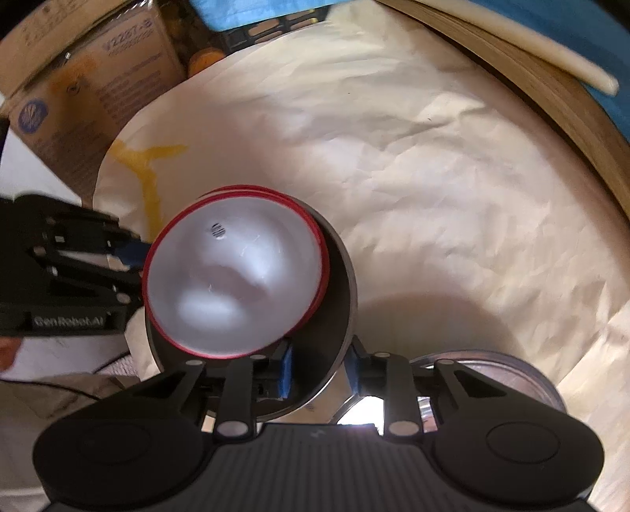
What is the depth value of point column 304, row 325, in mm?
approximately 127 mm

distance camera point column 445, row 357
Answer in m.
approximately 0.14 m

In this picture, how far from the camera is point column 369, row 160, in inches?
approximately 8 in

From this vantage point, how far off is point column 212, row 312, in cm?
approximately 13 cm

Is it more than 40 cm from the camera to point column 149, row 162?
no

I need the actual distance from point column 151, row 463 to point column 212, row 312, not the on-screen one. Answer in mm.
approximately 94 mm

